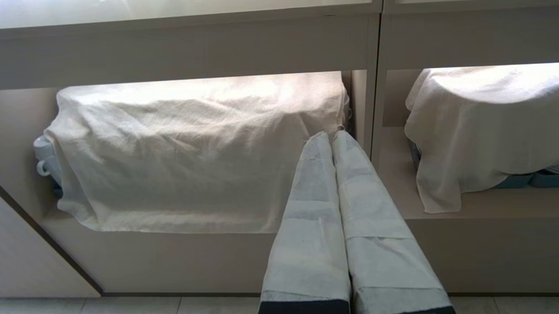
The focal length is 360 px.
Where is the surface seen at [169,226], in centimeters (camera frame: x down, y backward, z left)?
(17.1, -90.2, 26.8)

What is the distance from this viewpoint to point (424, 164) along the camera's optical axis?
0.857m

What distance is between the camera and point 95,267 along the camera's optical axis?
108.4 cm

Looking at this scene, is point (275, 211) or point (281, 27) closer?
point (281, 27)

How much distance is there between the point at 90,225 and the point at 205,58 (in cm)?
59.8

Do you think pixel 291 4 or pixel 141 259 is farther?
pixel 141 259

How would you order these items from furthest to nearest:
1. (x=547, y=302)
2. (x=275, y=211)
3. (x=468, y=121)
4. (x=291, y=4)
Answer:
(x=547, y=302) → (x=275, y=211) → (x=468, y=121) → (x=291, y=4)

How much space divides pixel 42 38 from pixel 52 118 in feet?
1.584

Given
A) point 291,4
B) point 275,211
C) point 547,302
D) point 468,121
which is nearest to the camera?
point 291,4

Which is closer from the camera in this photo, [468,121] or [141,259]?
[468,121]

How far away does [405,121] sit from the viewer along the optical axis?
100.8 centimetres

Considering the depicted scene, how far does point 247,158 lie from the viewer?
0.842m

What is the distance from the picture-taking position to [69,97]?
0.962 m

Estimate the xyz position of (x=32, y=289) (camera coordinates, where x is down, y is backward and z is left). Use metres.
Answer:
(0.430, -1.199, 0.794)

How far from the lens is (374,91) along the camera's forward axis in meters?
0.597

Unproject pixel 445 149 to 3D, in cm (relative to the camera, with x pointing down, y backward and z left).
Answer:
(-1.6, -79.8, -37.8)

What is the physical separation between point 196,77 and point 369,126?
0.313 metres

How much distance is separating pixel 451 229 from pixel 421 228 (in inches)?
2.82

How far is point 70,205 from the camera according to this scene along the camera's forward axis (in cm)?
94.7

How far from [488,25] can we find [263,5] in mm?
321

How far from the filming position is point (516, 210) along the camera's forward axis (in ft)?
2.617

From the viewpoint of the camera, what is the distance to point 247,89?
2.927ft

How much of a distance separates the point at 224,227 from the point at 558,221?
0.779 metres
